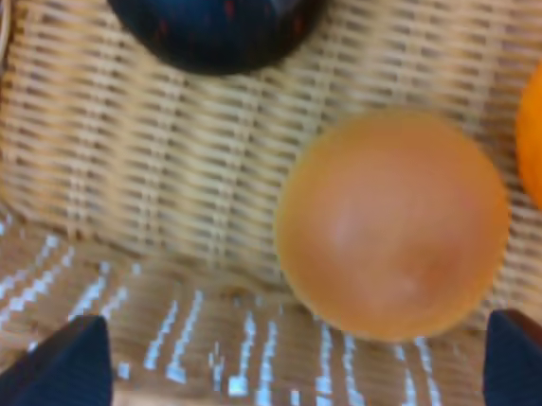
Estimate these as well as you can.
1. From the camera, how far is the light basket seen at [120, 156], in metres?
around 0.197 m
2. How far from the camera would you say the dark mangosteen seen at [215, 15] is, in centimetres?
around 13.7 cm
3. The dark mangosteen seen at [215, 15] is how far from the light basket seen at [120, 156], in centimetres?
around 7.6 cm
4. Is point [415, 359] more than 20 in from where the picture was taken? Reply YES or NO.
NO
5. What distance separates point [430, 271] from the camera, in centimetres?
around 14.7 cm
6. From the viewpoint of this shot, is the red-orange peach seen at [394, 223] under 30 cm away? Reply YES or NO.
YES
